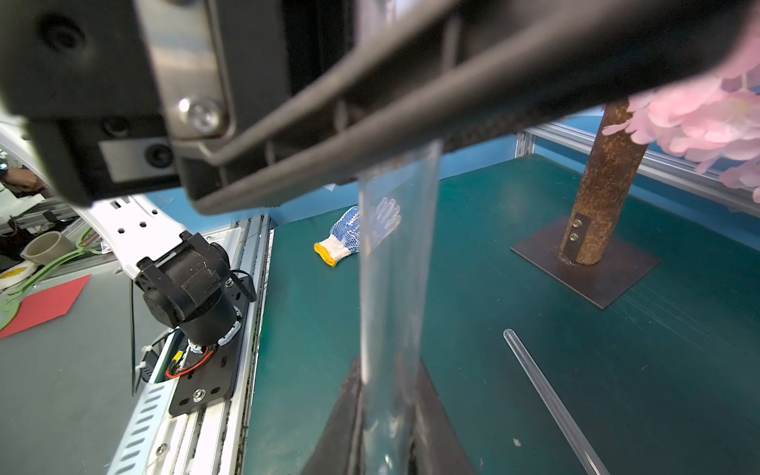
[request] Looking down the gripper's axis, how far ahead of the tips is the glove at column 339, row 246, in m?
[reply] 0.383 m.
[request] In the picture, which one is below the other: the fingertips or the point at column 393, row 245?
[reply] The fingertips.
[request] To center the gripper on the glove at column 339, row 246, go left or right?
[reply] Left.
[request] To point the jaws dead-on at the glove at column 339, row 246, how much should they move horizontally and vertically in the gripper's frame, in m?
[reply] Left by 0.085 m; down by 0.183 m.
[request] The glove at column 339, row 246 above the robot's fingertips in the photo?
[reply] Yes.
